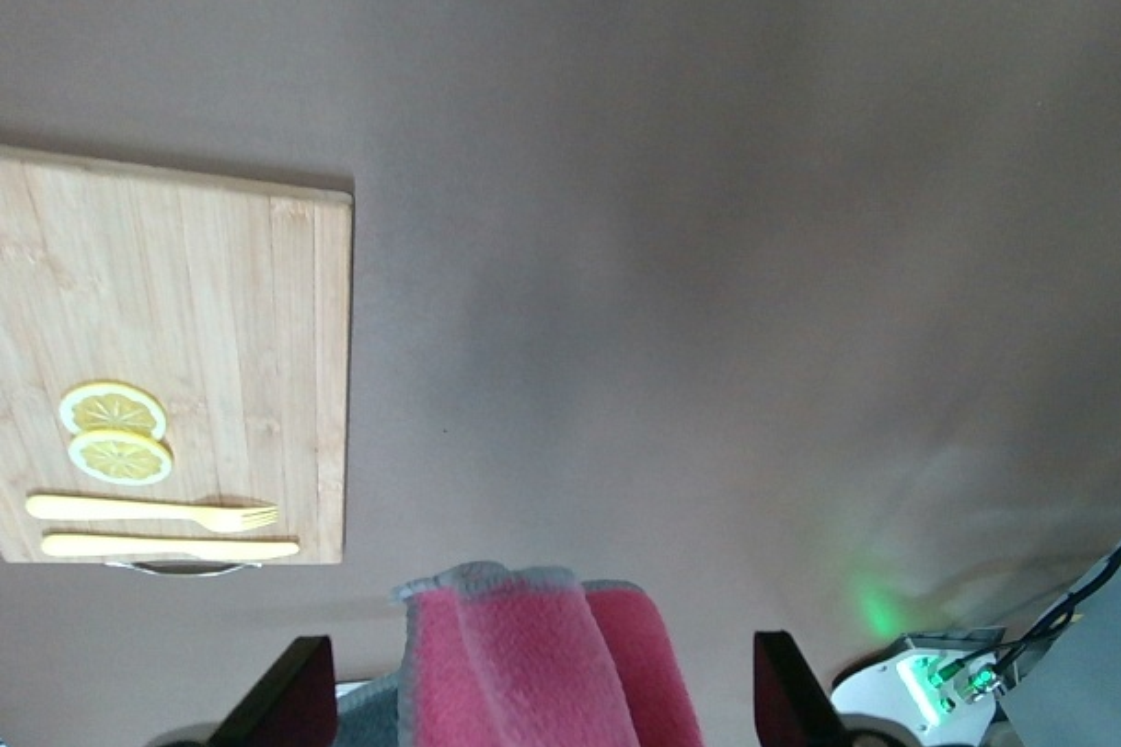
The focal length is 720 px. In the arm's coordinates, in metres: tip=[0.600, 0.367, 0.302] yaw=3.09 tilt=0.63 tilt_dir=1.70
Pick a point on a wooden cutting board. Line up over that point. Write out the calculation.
Wooden cutting board: at (194, 287)
Spot straight below the gripper: (546, 641)
Offset right in the picture ≈ -0.179 m
Offset up in the picture ≈ -0.076 m (measured in the arm's xy plane; from this camera angle, the point appears above the landing spot)
Picture right, in the arm's axes = (cos(yaw), sin(yaw)) = (cos(3.09), sin(3.09)) = (-0.999, 0.052)
Picture up, in the arm's axes = (-sin(yaw), cos(yaw)) = (-0.052, -0.999)
Move = offset right · picture right + offset up · picture up = -0.179 · (-0.999, 0.052) + (-0.076) · (-0.052, -0.999) = (0.183, 0.067) m
Goal = tip + move = (0.600, 0.367) + (0.183, 0.067) = (0.783, 0.434) m
Distance to move = √(0.183² + 0.067²) = 0.195 m
Already lined up (within 0.02 m)? 0.195 ≥ 0.02, so no
